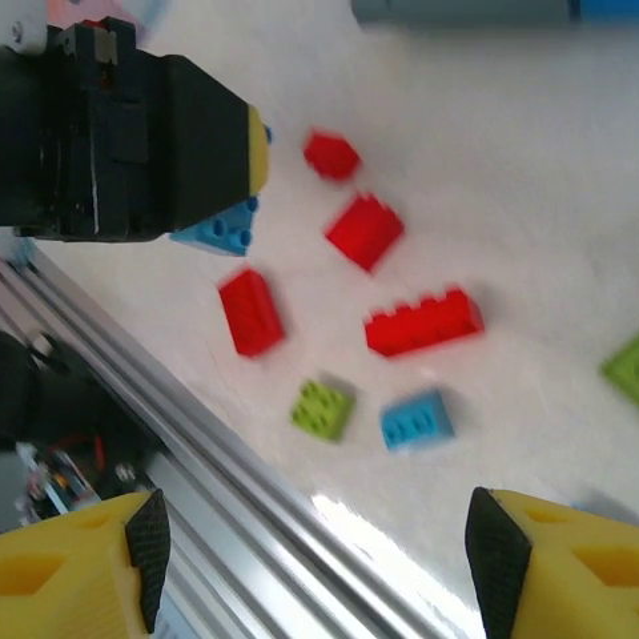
Sweeping the gripper from the image's left edge toward its right edge, which object does it meet first, the small red plastic brick at (248, 300) or the blue brick at (418, 420)?
the small red plastic brick
The arm must reach the small red plastic brick at (248, 300), starting from the blue brick at (418, 420); which direction across the image is that, left or right?
left
